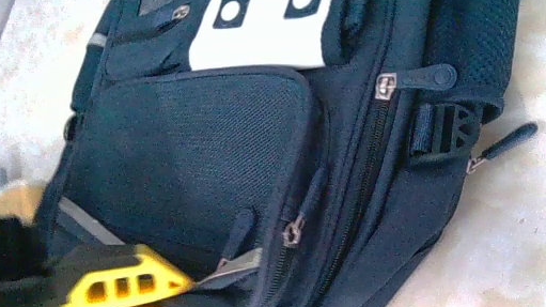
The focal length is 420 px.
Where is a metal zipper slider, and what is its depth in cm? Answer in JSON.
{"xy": [439, 76], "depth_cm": 20.7}
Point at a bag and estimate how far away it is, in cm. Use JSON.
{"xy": [283, 110], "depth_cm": 23.1}
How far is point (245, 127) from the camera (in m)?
0.24
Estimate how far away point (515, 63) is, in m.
0.24
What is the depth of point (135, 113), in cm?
29.3
